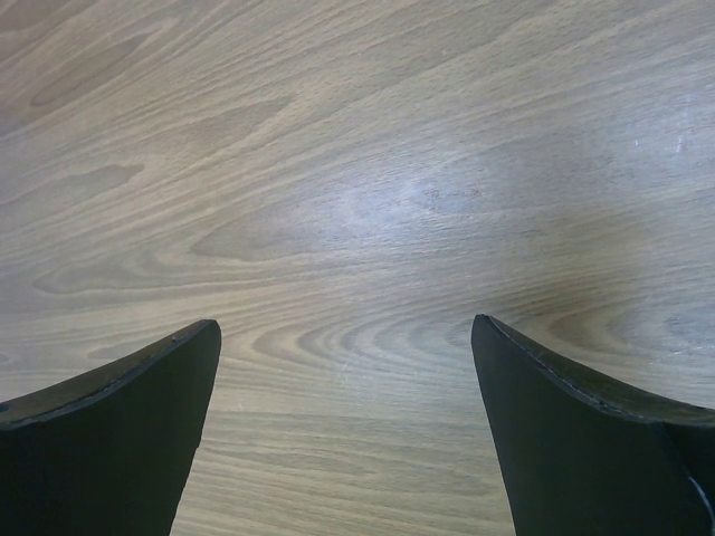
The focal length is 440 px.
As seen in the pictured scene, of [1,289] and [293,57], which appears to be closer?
[293,57]

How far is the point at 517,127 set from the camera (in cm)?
18.4

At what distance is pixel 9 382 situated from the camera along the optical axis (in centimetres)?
44.5

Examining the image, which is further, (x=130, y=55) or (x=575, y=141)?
(x=130, y=55)

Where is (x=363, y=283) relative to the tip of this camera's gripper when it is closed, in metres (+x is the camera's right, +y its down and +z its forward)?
(0.007, -0.013, 0.080)

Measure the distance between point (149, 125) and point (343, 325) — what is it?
19.2 cm

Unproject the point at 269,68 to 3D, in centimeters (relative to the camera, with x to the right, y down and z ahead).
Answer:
(-4.9, -11.1, 24.1)

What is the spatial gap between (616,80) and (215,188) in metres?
0.216

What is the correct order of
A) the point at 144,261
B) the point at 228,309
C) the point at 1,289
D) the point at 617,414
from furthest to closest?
the point at 1,289 → the point at 144,261 → the point at 228,309 → the point at 617,414

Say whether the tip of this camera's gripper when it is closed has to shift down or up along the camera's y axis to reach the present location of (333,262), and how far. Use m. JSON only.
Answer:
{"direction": "up", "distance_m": 0.024}

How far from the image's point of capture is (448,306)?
209 mm

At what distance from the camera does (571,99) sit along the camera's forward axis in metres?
0.173

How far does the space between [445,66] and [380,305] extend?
4.58 inches

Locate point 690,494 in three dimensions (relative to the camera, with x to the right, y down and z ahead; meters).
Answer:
(0.042, 0.028, 0.055)

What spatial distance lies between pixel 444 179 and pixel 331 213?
0.063 metres

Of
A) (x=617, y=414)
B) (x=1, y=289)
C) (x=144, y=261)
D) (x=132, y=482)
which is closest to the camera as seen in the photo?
(x=617, y=414)

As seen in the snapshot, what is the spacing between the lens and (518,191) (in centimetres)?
18.7

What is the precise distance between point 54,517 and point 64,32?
0.378m

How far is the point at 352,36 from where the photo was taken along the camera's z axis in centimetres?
21.5

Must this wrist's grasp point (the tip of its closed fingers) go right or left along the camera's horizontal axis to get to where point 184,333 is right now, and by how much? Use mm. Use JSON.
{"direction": "left", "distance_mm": 44}

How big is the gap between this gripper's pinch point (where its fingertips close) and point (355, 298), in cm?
8.4

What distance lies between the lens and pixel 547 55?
17.5 cm

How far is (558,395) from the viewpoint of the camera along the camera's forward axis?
0.085m

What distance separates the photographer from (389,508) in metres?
0.240

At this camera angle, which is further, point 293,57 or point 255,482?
point 255,482

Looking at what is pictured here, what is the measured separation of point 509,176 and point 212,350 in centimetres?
13.7

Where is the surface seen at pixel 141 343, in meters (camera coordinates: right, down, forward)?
(-0.164, 0.054, 0.329)
